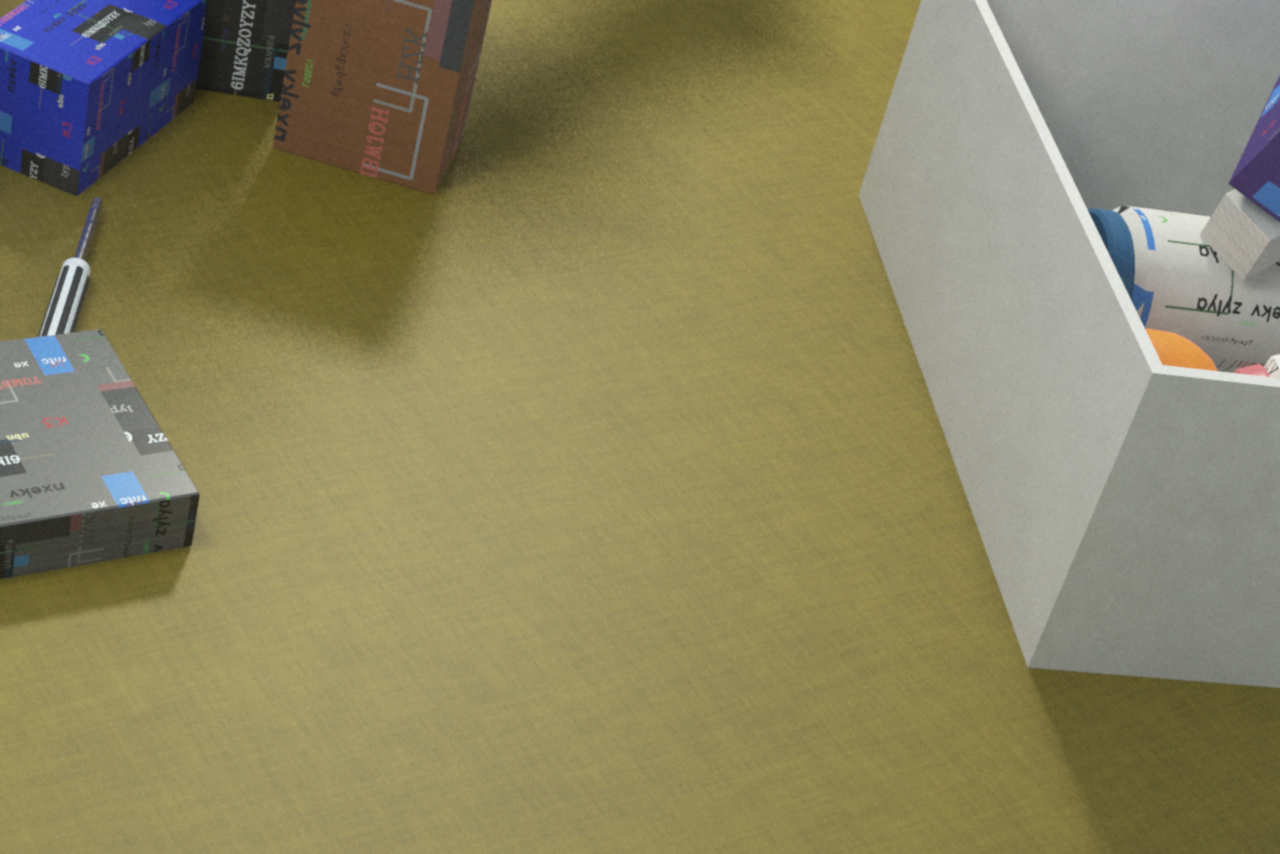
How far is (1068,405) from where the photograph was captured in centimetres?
115.2

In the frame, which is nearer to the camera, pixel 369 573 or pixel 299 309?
pixel 369 573

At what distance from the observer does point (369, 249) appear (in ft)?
4.332

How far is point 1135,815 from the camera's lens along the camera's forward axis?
110.3 cm

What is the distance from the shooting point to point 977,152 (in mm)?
1297

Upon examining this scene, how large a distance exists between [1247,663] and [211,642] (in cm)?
47.9

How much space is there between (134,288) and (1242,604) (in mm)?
550

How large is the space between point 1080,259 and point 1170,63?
1.090 feet

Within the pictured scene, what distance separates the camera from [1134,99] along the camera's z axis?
1456mm

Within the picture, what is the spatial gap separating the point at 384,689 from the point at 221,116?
1.476 feet

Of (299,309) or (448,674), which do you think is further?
(299,309)

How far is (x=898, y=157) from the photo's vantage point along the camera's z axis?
1417 millimetres

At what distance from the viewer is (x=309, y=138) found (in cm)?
136.9

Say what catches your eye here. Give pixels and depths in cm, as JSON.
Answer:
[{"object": "block", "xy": [1243, 235], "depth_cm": 132.5}]

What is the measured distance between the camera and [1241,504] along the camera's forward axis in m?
1.122

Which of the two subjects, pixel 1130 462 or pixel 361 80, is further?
pixel 361 80

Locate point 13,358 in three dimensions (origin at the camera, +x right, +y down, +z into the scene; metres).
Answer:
(-0.279, -0.030, 1.132)

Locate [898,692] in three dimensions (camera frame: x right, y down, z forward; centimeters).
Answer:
(11.5, 11.8, 113.3)
